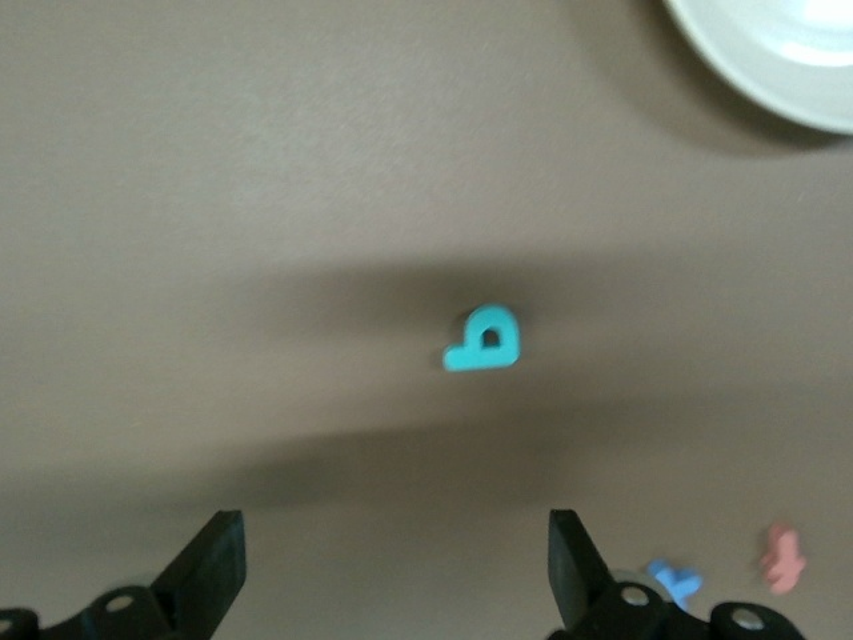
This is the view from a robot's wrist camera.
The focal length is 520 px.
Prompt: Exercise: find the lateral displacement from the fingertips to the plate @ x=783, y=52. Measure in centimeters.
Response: Right by 14.9 centimeters.

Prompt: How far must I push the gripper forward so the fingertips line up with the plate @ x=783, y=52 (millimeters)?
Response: 53 millimeters.

